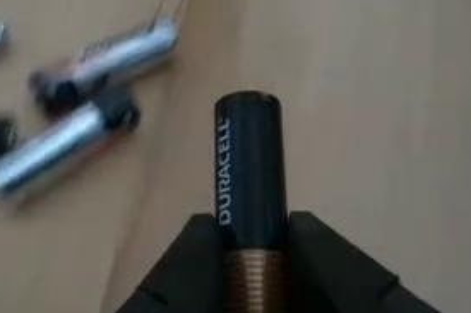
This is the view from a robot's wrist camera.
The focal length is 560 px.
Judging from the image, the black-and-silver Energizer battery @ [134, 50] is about 0.052 meters long.
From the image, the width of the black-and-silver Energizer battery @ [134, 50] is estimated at 0.016 meters.
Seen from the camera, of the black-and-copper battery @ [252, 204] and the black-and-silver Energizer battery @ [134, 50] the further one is the black-and-silver Energizer battery.
